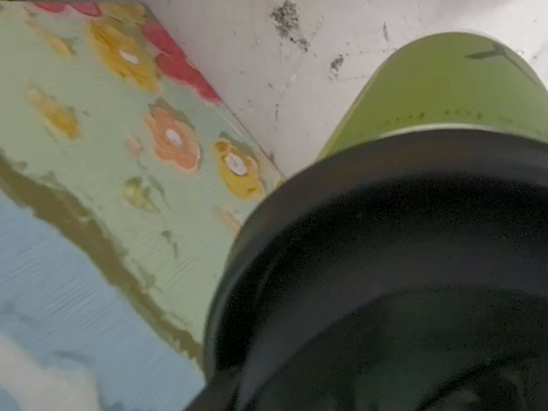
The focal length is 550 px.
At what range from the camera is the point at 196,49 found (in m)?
0.325

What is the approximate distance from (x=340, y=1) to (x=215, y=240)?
12.7cm

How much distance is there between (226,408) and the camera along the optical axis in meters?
0.095

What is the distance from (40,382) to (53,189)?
6.0cm

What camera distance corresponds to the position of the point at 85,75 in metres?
0.260

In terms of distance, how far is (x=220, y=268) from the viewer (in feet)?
0.827

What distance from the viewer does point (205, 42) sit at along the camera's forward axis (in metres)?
0.321

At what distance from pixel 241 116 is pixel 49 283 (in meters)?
0.150

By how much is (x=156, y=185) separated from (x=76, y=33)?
0.251 ft

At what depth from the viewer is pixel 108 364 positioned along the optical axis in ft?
0.649

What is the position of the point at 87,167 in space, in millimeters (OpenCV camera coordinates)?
(-64, -16, 233)

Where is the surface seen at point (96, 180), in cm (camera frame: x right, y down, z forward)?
(-6.1, -1.1, 23.3)

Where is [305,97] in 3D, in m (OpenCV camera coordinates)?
(0.017, -0.055, 0.307)

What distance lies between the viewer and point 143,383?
0.201m

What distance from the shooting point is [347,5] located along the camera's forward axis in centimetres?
28.2

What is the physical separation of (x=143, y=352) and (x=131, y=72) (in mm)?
131

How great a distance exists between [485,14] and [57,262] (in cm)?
20.1

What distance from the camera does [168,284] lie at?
228 mm
